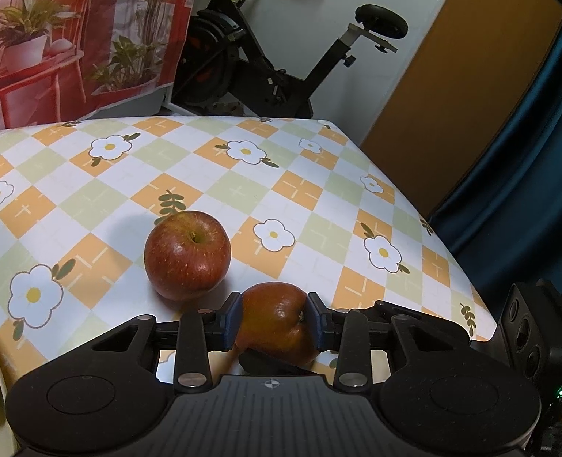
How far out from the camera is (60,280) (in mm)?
161

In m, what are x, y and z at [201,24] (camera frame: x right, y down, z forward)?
(-0.340, -0.897, 0.916)

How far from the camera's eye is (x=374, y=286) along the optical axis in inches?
10.72

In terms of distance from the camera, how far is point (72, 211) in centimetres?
20.4

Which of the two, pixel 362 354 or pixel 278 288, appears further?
pixel 278 288

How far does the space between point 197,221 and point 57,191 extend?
178 mm

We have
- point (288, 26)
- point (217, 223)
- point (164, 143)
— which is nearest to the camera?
point (217, 223)

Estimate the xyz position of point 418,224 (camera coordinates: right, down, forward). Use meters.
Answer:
(0.212, -0.007, 0.387)

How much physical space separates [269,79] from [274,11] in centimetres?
57.8

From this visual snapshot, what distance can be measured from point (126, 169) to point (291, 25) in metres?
1.225

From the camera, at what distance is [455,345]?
0.067 meters

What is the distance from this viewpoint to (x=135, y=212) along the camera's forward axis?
23.2cm

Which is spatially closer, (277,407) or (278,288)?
(277,407)

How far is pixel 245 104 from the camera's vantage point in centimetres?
111.9

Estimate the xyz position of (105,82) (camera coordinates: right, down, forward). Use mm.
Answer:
(-607, -517, 712)

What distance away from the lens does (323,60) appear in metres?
0.887

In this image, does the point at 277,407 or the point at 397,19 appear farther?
the point at 397,19

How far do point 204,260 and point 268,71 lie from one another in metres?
0.909

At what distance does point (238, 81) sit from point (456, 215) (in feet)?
3.334

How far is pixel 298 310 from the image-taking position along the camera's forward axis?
14.9 cm

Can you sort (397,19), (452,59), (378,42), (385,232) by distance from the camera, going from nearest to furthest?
(385,232) → (452,59) → (397,19) → (378,42)

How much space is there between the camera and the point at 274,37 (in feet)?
3.657

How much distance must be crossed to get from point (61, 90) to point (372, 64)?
48.82 inches
